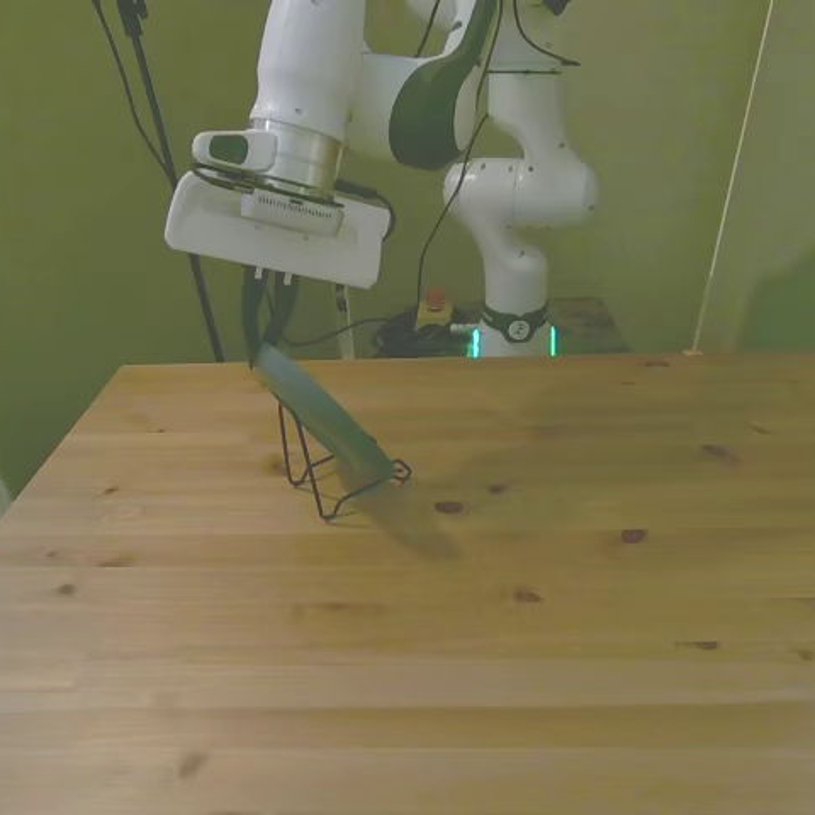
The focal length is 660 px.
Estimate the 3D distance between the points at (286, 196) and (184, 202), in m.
0.087
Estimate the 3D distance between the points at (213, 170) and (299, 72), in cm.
10.9
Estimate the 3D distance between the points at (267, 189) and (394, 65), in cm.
16.8
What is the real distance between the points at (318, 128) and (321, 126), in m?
0.004
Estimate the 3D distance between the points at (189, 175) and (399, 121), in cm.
19.5
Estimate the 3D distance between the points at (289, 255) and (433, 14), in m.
0.350
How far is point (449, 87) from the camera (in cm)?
59.3
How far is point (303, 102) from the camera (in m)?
0.557
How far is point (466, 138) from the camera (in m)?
0.629
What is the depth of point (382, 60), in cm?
61.4
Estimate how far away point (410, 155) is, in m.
0.627
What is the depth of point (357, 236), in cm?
62.9
